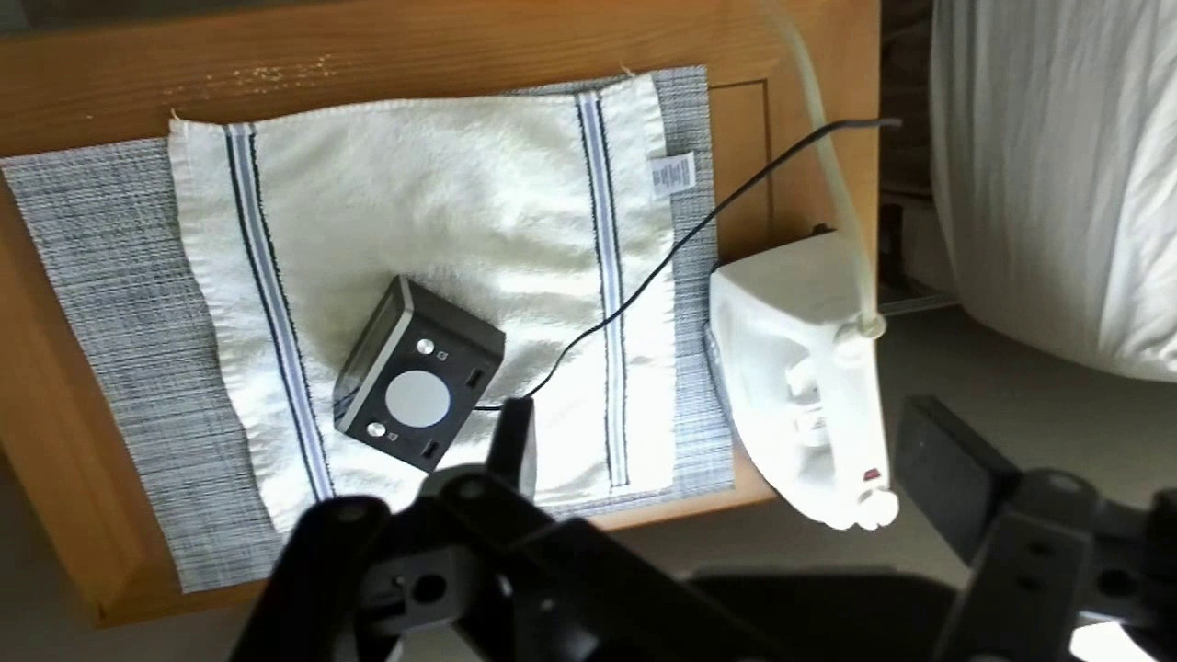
1. What's the z-distance of the large round grey button located at x=415, y=396 from the camera, in inches? Roughly is fine.
About 17 inches
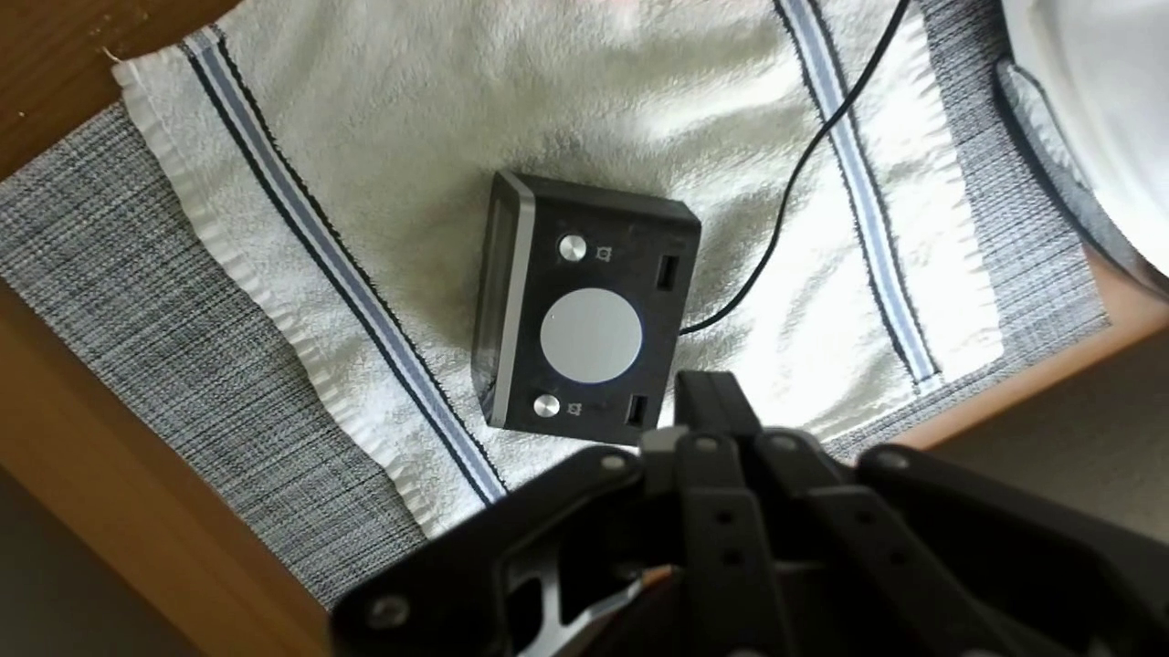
2. What's the z-distance of the towel located at x=334, y=115 from the camera, in inches? Roughly is fine.
About 11 inches
